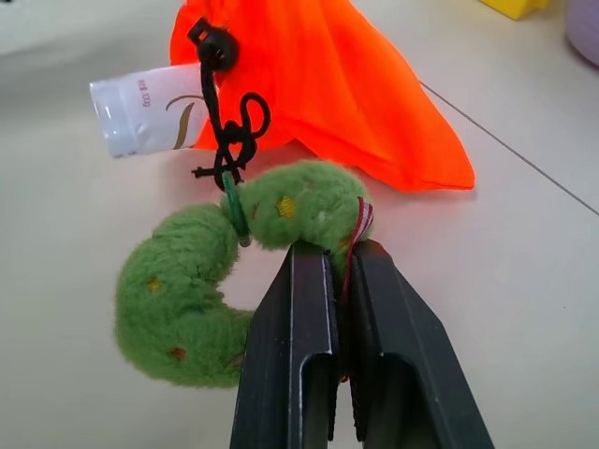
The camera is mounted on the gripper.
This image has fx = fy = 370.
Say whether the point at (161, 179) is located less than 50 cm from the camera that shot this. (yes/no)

Yes

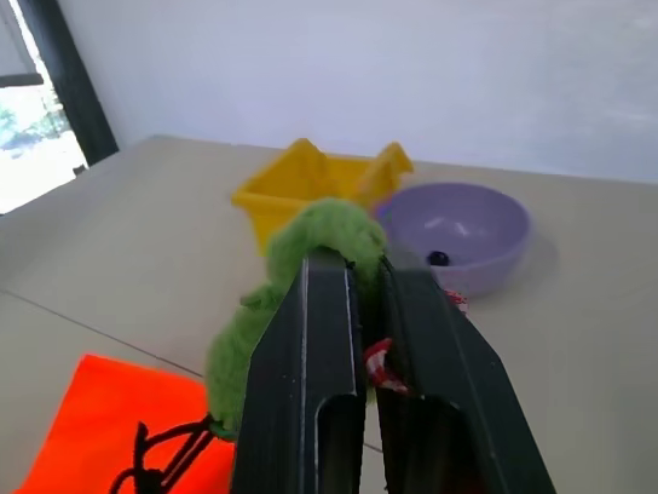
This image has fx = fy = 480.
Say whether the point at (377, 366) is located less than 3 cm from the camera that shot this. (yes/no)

No

